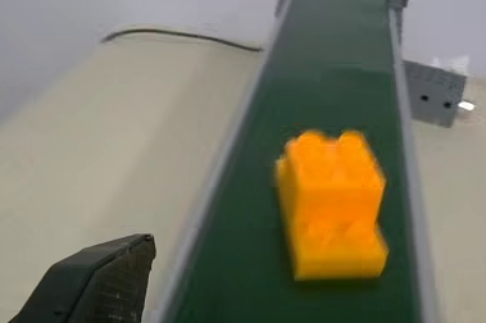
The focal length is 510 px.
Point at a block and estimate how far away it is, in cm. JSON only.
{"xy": [332, 203], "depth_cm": 16.3}
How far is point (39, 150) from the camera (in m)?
0.366
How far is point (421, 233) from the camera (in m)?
0.190
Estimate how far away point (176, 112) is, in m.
0.424
